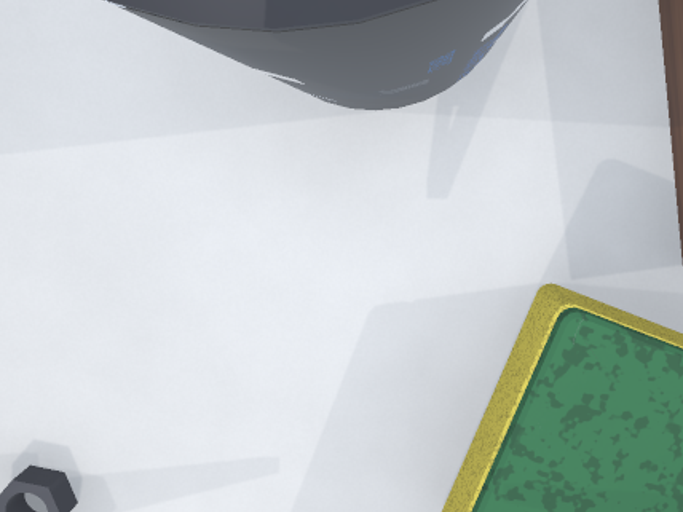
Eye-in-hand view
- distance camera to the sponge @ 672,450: 0.14 m
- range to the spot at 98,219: 0.18 m
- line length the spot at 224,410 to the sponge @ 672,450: 0.11 m
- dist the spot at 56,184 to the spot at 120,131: 0.02 m
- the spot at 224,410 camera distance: 0.18 m
